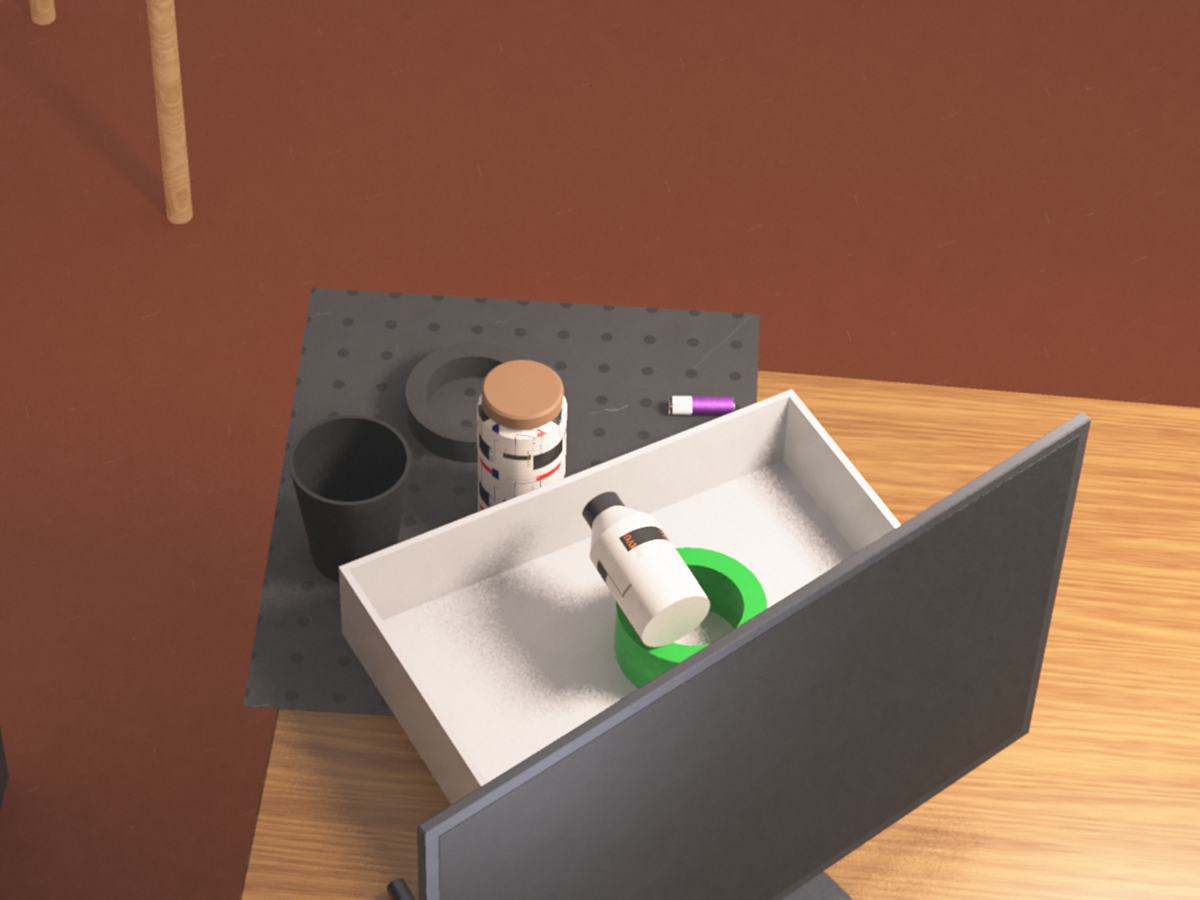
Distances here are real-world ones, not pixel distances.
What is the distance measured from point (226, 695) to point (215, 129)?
81.6 centimetres

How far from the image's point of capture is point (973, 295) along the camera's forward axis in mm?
3620

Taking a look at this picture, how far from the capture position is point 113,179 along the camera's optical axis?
12.163ft

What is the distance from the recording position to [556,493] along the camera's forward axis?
2445 millimetres

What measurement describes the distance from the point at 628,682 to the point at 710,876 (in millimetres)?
337

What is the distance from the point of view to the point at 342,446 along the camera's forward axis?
245.8cm

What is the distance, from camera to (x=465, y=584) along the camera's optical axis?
8.088 feet

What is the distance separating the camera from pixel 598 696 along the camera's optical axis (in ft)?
7.88

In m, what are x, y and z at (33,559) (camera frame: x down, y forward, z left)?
(0.110, 3.330, 0.568)

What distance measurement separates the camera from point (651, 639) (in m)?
2.36

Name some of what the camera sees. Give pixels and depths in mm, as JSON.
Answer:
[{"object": "jar", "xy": [519, 431], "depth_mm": 2409}, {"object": "bottle", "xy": [643, 571], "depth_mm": 2346}]

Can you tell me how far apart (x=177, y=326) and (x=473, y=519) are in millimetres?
1208

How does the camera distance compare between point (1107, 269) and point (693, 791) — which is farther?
point (1107, 269)

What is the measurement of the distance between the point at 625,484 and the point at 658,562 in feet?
0.47

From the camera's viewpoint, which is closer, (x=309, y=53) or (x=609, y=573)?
(x=609, y=573)

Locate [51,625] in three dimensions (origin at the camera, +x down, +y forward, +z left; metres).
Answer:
(0.173, 3.274, 0.540)

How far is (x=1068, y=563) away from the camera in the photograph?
2504 millimetres

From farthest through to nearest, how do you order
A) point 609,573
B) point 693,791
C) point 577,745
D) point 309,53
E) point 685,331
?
point 309,53
point 685,331
point 609,573
point 693,791
point 577,745
